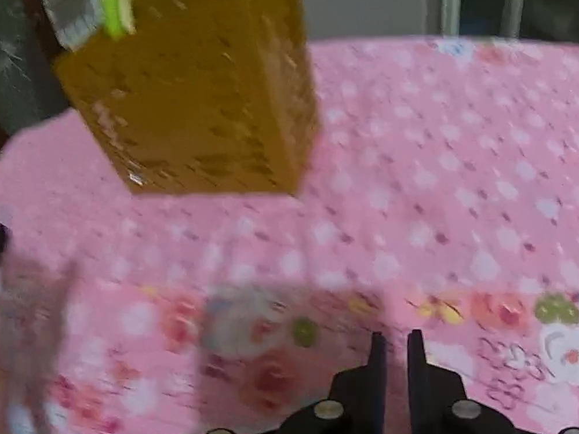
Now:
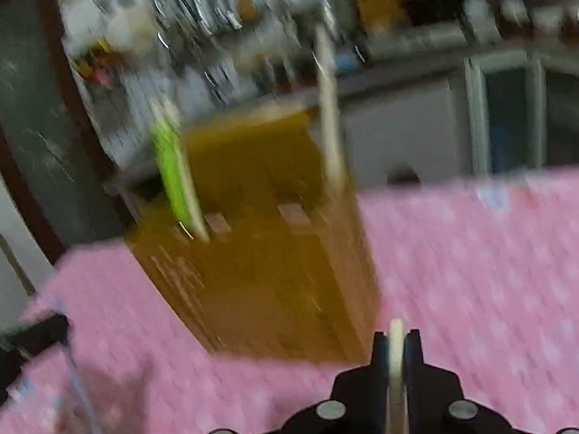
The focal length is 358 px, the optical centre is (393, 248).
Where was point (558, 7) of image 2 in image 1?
out of view
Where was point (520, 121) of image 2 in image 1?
[494, 17]
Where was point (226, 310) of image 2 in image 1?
[148, 127]
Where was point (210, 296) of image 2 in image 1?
[131, 112]
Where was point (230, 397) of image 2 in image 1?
[148, 236]
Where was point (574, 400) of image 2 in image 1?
[533, 246]
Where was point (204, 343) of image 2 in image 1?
[128, 180]
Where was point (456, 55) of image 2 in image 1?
out of view
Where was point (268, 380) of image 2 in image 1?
[189, 213]
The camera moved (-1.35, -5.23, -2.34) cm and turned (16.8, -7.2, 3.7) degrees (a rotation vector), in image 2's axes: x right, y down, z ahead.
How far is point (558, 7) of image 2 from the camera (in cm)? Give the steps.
In image 1: out of view, so can't triangulate
Depth by eye ≈ 137.5 cm
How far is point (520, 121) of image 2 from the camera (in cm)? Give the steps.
In image 1: (494, 17)
Lens distortion: too large to triangulate
Depth by eye ≈ 132.9 cm
